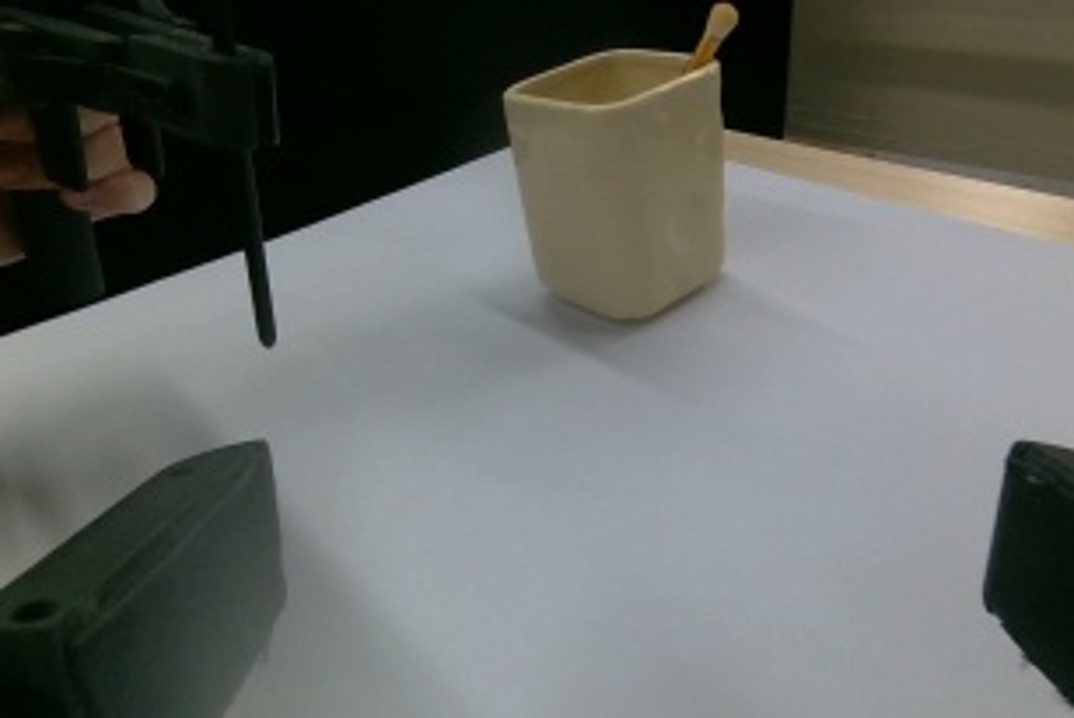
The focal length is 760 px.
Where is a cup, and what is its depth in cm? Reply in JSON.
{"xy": [624, 180], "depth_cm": 33.2}
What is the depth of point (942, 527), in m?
0.252
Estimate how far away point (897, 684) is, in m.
0.211
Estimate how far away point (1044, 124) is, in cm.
129.4
